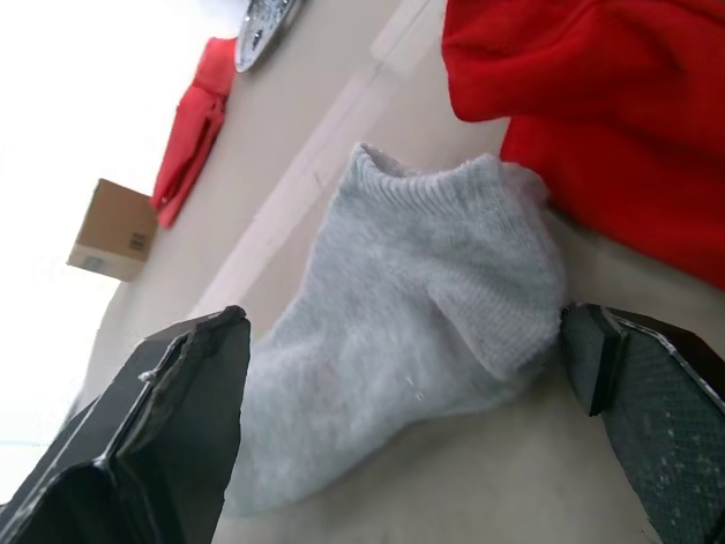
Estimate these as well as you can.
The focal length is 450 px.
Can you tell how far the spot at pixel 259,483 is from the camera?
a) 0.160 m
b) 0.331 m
a
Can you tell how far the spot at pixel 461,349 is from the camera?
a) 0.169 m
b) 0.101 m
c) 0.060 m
b
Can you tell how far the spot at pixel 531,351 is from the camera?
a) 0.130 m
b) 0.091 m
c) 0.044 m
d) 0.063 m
b
